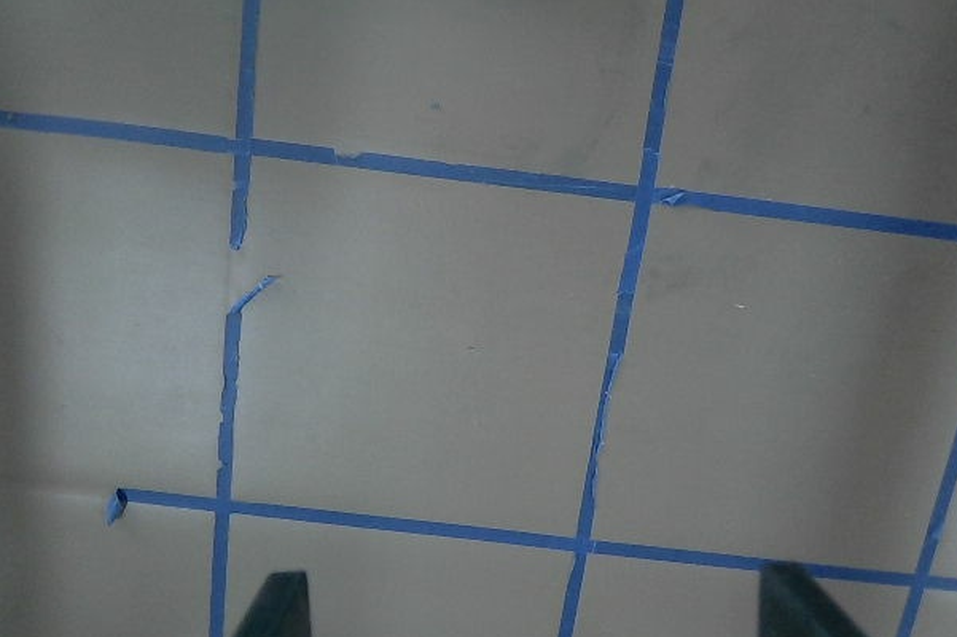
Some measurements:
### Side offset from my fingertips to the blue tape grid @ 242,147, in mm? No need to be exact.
152 mm to the left

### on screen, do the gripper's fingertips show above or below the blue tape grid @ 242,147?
below

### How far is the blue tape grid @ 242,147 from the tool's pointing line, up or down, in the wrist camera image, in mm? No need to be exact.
129 mm up

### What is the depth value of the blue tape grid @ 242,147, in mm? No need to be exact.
439 mm

